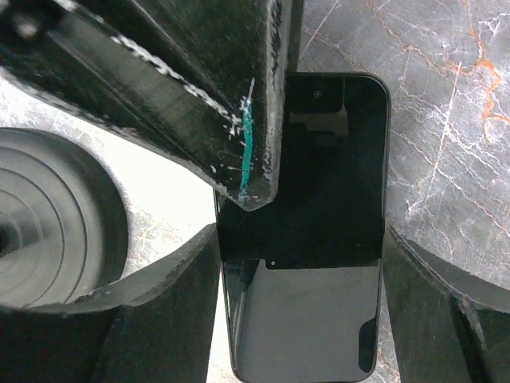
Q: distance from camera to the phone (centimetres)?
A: 14.5 cm
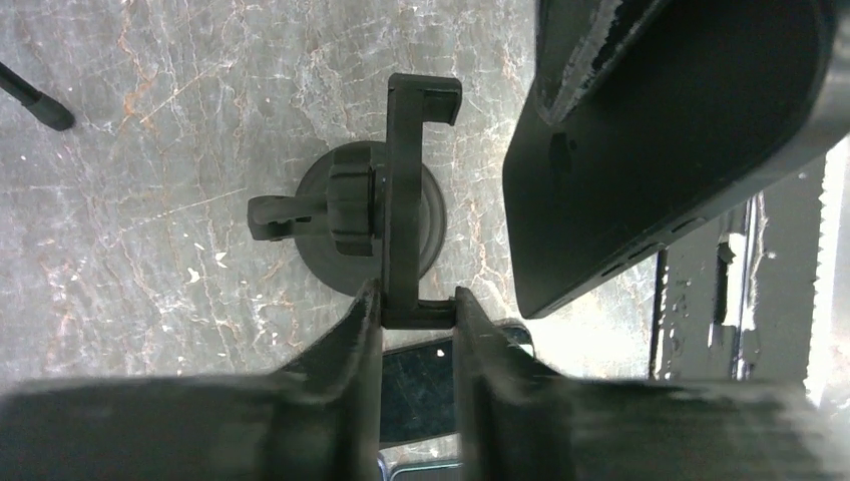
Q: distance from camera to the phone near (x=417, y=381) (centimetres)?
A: 32.3 cm
